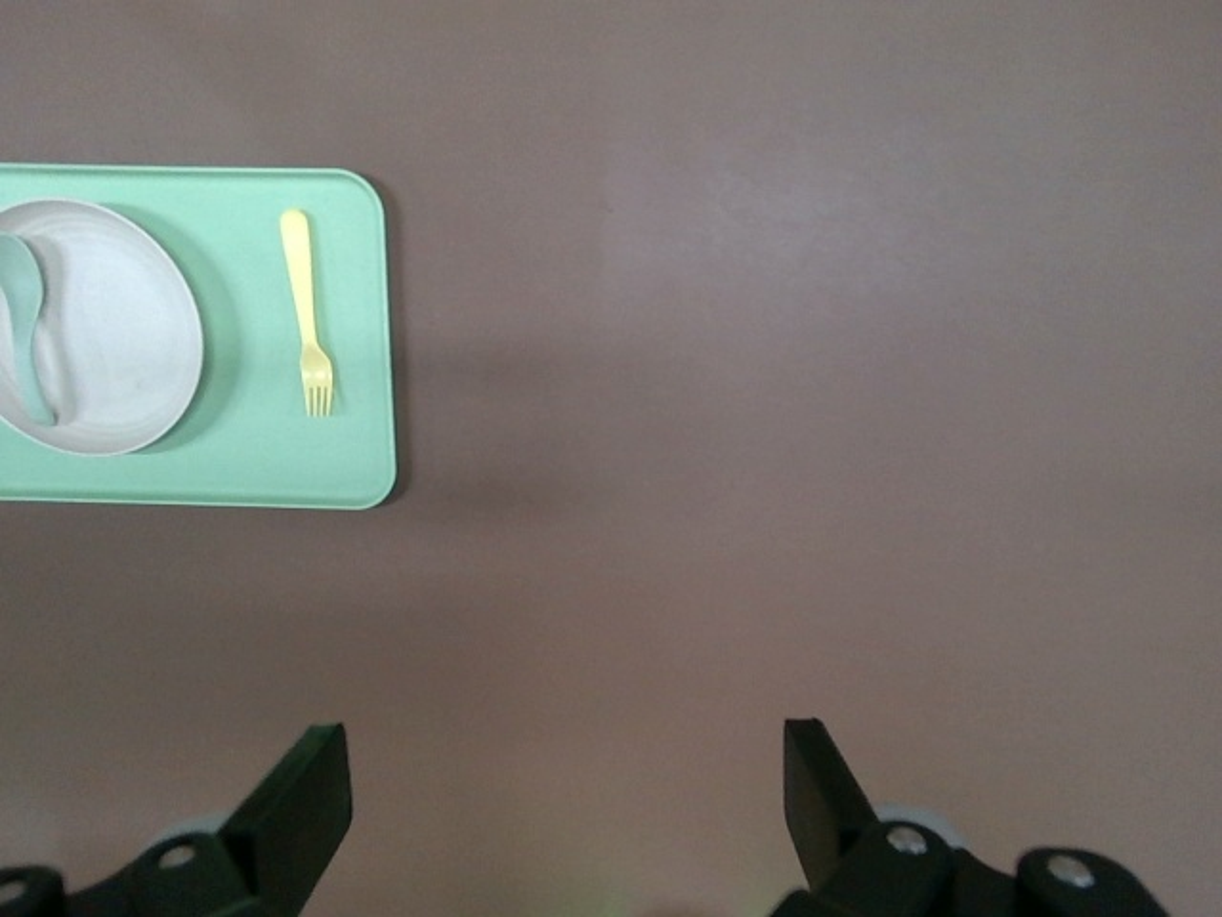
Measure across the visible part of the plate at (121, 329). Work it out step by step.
Real size: about 19.5 cm
Edges: (102, 207), (102, 453)
Size in the image = 453 - 207 = 246 px
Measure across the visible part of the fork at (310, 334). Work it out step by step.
Real size: about 16.0 cm
Edges: (293, 208), (322, 414)
Size in the image = sqrt((322 - 293)^2 + (414 - 208)^2) = 208 px
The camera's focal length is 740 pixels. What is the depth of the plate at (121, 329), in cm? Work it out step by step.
Distance from the camera = focal length * real size / size in the image = 740 * 19.5 / 246 = 58.7 cm
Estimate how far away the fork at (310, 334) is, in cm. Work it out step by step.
Distance from the camera = focal length * real size / size in the image = 740 * 16.0 / 208 = 56.9 cm
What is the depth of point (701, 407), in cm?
58.8
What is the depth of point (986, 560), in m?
0.609
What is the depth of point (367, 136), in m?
0.550
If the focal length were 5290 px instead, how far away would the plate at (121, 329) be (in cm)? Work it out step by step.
Distance from the camera = focal length * real size / size in the image = 5290 * 19.5 / 246 = 419.3 cm
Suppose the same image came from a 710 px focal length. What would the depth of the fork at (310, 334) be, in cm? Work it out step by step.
Distance from the camera = focal length * real size / size in the image = 710 * 16.0 / 208 = 54.6 cm
